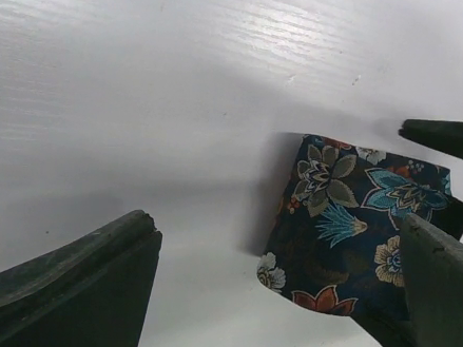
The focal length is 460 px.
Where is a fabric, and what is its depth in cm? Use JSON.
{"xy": [329, 266], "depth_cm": 19.1}
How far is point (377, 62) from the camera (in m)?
0.250
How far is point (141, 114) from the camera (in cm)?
17.8
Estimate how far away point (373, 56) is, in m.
0.248
